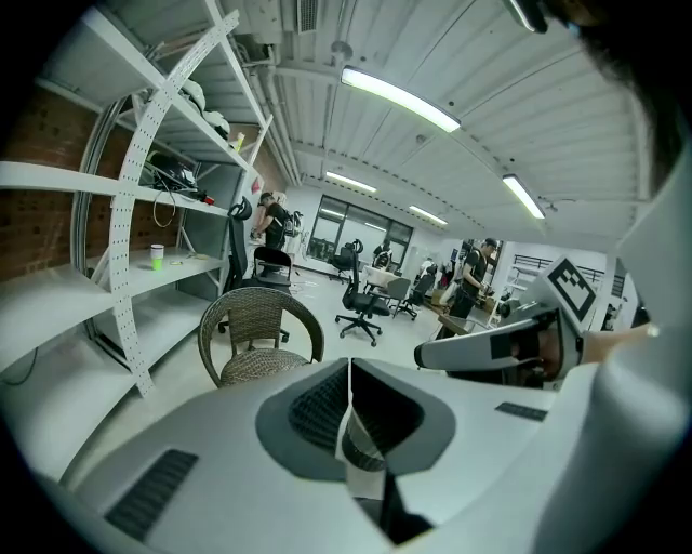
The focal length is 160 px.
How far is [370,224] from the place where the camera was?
5.018 metres

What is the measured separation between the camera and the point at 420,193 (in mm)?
3406

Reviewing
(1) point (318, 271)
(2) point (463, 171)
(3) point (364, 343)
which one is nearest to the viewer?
(3) point (364, 343)

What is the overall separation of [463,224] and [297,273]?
16.365 feet

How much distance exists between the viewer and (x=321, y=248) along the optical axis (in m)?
4.986

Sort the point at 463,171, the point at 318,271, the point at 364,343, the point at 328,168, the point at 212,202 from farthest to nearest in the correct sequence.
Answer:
the point at 318,271
the point at 328,168
the point at 463,171
the point at 364,343
the point at 212,202

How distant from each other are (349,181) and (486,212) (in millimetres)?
3305

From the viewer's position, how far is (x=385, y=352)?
175.1 centimetres

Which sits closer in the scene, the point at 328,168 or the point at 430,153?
the point at 430,153

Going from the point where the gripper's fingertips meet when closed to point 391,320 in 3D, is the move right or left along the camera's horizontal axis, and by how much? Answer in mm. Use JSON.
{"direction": "right", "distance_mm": 817}

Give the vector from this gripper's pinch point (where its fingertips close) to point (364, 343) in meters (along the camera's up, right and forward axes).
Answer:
(-0.705, 0.213, 1.733)

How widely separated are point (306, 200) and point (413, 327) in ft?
14.735

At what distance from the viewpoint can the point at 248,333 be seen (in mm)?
704

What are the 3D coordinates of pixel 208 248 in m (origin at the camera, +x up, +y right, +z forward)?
(0.292, -1.293, 1.248)

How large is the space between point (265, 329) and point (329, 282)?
3.567 metres

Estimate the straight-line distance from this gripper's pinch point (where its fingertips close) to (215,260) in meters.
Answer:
1.534

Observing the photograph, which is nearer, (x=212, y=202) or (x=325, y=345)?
(x=212, y=202)

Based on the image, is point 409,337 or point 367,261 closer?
point 409,337

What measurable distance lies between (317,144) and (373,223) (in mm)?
2895

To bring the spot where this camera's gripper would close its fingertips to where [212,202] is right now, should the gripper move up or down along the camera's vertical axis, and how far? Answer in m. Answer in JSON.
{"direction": "up", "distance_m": 0.544}

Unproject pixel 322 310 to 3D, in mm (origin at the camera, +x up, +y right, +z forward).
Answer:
(-476, -363, 2488)

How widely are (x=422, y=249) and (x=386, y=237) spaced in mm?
1353

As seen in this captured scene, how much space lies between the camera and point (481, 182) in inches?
83.57

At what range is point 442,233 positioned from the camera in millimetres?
5378

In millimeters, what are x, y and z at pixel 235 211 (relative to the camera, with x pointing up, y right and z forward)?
(542, -884, 1099)

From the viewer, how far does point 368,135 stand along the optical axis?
214.3 centimetres

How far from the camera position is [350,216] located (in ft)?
16.033
